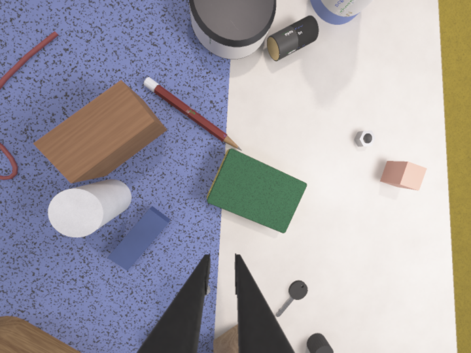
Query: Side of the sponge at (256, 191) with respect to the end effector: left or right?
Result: right
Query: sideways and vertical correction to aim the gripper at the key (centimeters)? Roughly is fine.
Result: 9 to the right, 12 down
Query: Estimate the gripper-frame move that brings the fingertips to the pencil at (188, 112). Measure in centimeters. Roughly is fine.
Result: 4 to the left, 11 up, 10 forward
